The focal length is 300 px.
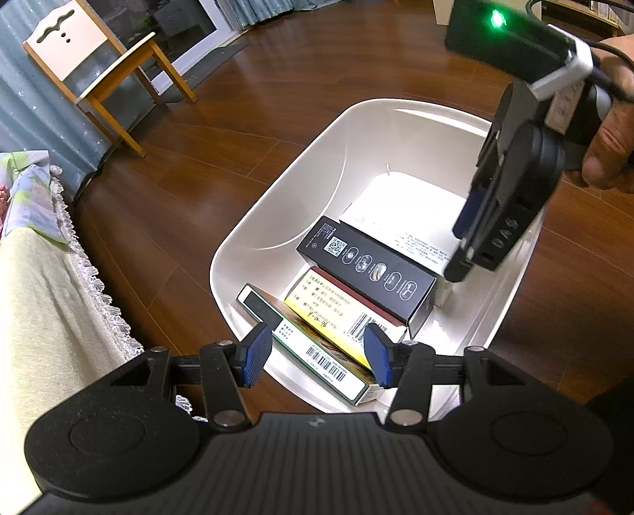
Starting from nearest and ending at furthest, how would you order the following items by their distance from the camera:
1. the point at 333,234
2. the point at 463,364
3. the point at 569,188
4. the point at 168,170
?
the point at 463,364 < the point at 333,234 < the point at 569,188 < the point at 168,170

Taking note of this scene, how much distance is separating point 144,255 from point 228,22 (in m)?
1.827

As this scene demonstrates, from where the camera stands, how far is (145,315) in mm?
667

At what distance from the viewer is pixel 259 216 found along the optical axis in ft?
0.958

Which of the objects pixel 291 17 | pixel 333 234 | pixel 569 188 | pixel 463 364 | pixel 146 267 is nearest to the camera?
pixel 463 364

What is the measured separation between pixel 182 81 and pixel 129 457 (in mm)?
1501

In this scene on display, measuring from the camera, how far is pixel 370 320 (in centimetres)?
23.2

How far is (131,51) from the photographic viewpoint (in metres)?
0.828

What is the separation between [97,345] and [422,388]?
0.462m

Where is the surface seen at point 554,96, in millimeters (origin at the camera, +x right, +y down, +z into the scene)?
(102, -70, 86)

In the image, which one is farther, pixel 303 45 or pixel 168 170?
pixel 303 45

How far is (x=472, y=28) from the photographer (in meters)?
0.088

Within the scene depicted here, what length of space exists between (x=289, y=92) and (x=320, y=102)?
0.564 ft

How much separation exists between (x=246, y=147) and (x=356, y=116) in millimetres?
608

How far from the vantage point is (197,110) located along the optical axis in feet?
3.734

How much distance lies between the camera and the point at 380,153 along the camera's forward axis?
0.365 metres

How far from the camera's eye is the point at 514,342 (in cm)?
38.5

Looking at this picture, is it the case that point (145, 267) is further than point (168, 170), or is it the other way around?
point (168, 170)

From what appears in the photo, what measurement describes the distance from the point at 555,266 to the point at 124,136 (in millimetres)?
1457

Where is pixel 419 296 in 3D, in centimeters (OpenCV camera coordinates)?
(7.9, 3.0, 22.3)

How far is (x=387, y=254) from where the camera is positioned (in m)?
0.250

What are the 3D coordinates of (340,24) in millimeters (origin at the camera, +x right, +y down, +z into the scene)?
(118, -1201, 1214)

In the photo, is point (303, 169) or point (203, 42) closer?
point (303, 169)
